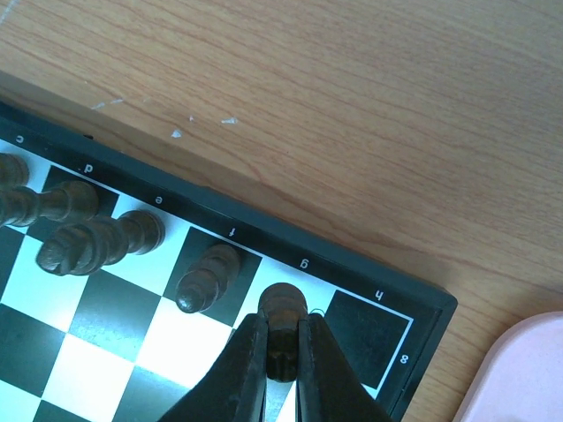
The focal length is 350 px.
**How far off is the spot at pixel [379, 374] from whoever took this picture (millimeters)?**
approximately 138 mm

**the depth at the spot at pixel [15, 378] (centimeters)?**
approximately 14.6 cm

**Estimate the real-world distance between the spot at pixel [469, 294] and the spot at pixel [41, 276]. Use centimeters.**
approximately 18.2 cm

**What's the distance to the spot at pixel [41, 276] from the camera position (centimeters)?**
approximately 14.3 cm

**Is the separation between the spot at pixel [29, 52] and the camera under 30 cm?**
yes

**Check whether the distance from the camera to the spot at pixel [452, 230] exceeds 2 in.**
yes

